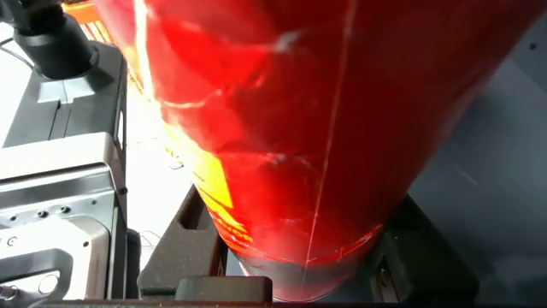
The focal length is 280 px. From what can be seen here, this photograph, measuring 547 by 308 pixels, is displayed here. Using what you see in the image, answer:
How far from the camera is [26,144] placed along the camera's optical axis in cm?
36.4

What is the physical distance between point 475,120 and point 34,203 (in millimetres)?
482

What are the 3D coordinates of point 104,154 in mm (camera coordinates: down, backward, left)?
(1, -352, 213)

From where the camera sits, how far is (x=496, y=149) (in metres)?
0.211

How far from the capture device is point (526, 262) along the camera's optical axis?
0.565ft

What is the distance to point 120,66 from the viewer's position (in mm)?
450

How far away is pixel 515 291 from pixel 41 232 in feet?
1.413

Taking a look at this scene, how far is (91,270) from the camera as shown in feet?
0.943

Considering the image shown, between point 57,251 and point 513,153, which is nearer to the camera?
point 513,153

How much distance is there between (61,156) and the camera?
34.7cm

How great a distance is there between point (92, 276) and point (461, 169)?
35.5cm

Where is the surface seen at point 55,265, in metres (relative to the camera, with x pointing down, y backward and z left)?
(0.120, -0.296, 0.232)

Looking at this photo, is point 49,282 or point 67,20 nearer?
point 49,282

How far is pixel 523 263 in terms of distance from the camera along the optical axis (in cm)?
17.2

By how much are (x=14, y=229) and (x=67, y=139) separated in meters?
0.117

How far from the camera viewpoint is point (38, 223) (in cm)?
32.1

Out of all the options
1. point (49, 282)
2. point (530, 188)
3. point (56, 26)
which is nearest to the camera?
point (530, 188)

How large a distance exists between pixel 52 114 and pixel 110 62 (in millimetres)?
116

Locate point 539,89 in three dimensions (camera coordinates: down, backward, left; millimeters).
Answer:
(-54, -236, -227)

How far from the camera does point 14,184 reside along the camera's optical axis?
1.084 ft

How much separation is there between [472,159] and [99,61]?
50.5cm

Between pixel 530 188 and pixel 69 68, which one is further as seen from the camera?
pixel 69 68

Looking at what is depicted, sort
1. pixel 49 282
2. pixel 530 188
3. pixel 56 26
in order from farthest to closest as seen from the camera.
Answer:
pixel 56 26 > pixel 49 282 > pixel 530 188
